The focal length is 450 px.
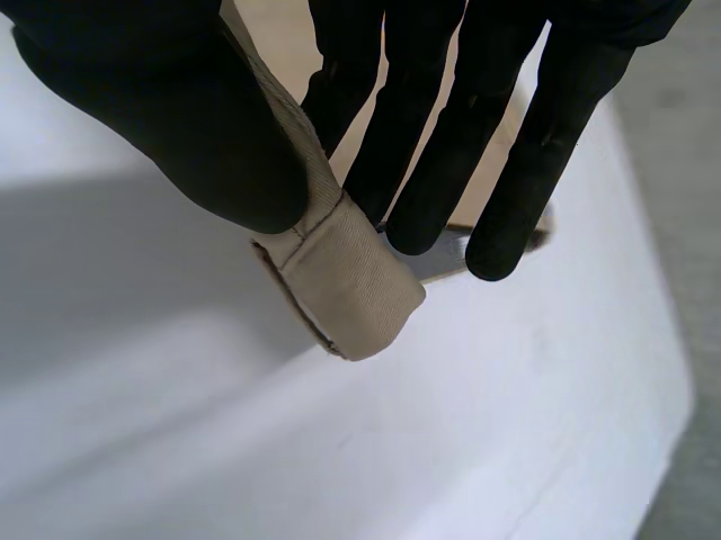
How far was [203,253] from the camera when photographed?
0.730ft

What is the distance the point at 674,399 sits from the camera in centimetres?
59.6

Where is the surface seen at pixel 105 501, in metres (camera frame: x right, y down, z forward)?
(-0.103, 0.096, 0.179)

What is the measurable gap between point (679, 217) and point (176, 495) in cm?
71.3

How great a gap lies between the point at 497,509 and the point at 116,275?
0.994ft

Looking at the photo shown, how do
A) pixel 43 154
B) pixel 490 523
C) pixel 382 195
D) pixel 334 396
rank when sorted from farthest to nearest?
pixel 490 523
pixel 334 396
pixel 43 154
pixel 382 195

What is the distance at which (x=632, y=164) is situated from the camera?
0.652 metres

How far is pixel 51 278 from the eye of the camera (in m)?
0.181

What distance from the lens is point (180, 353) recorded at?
20.7 cm

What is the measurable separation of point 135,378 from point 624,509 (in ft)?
1.601

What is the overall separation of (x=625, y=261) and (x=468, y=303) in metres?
0.345

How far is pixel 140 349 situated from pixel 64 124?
0.105 meters

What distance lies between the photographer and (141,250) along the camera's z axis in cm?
20.5

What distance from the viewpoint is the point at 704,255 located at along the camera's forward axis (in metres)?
0.616

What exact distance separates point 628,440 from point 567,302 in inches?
6.98

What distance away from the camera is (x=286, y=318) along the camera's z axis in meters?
0.245

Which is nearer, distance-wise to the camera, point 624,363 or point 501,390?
point 501,390

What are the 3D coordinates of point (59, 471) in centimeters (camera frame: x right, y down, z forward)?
(-11.6, 8.1, 17.2)

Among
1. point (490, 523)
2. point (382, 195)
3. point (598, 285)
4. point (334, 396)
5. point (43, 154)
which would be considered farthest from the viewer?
point (598, 285)

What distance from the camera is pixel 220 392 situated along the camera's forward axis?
0.215m

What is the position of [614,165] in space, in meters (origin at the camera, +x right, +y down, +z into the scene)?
(0.357, -0.139, 0.609)

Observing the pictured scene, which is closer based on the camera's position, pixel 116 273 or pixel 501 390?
pixel 116 273

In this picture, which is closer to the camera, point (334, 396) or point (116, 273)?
point (116, 273)
